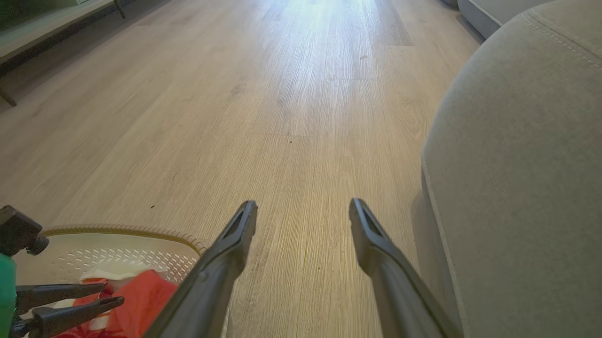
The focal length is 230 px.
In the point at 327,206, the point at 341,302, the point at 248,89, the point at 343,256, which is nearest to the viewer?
the point at 341,302

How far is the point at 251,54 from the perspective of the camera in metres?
1.005

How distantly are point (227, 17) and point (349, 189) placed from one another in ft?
4.592

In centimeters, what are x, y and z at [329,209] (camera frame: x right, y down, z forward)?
(6.0, 8.0, 48.2)

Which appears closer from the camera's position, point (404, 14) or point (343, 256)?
point (343, 256)

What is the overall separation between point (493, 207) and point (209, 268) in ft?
0.861

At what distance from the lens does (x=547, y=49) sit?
0.662 feet

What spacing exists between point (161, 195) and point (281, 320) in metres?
0.372

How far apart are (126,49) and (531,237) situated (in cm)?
155.1

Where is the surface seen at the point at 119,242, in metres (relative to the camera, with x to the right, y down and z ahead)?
(-0.242, 0.097, 0.307)

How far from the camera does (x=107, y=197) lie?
53.0 centimetres

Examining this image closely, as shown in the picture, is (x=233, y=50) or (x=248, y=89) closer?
(x=248, y=89)

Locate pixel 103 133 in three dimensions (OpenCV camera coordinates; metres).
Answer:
(-0.594, -0.113, 0.691)

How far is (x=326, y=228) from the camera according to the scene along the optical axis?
1.490 feet

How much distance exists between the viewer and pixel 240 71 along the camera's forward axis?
2.959ft

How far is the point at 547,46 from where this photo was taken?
8.01 inches

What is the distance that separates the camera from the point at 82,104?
0.807 meters

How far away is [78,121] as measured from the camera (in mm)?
738

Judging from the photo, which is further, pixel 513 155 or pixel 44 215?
pixel 44 215

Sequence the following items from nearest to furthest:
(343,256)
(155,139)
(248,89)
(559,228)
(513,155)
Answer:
(559,228), (513,155), (343,256), (155,139), (248,89)

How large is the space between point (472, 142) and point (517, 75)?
0.078 metres

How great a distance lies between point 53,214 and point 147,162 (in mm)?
222

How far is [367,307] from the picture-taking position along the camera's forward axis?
0.362 meters
